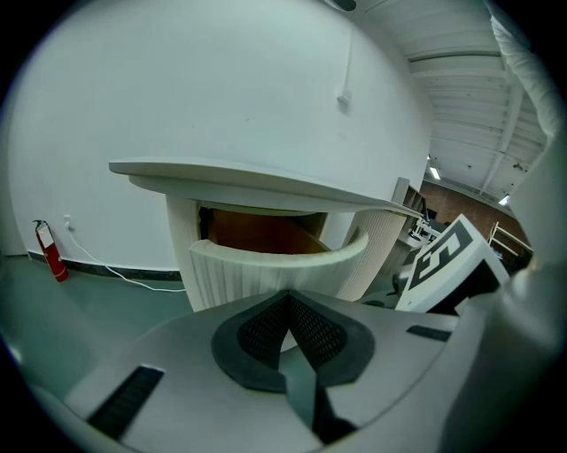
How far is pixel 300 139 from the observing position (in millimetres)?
653

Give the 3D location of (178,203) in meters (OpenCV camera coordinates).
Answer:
(-0.154, -0.031, 0.162)

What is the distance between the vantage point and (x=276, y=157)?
25.74 inches

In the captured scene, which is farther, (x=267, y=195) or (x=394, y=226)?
(x=394, y=226)

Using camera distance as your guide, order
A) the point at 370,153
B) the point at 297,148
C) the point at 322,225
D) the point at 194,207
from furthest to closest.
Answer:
the point at 370,153 → the point at 297,148 → the point at 322,225 → the point at 194,207

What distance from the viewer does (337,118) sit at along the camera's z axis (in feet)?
2.172

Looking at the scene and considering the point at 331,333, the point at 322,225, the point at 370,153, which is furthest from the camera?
the point at 370,153

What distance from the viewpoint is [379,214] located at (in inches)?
22.33

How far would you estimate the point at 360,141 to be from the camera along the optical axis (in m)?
0.785

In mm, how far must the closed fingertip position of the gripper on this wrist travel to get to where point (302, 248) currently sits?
219

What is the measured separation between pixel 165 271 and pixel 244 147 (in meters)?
0.878

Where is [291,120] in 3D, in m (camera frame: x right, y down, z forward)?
(0.030, -0.546, 0.591)

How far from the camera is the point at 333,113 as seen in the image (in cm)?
64.1

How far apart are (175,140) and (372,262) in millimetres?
1171

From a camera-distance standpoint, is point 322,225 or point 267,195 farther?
point 322,225

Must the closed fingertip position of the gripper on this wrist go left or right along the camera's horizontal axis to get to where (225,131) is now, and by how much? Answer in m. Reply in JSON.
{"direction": "left", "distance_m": 0.283}

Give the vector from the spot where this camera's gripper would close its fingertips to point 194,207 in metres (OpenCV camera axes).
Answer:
(-0.133, -0.078, 0.052)

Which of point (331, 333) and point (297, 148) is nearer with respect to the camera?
point (331, 333)

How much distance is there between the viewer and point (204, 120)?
454 mm

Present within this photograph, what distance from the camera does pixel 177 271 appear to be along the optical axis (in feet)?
2.260

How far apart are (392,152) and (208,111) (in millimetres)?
1449

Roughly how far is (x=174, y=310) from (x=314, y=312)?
897 millimetres

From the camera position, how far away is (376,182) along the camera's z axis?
1022 millimetres

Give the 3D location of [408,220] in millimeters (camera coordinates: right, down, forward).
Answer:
(1675, -62, 1435)

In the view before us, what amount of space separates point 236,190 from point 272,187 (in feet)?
0.069

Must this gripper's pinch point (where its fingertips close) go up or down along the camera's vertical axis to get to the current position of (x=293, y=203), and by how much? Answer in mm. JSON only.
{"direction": "up", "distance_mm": 71}

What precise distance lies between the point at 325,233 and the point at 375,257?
40.9 centimetres
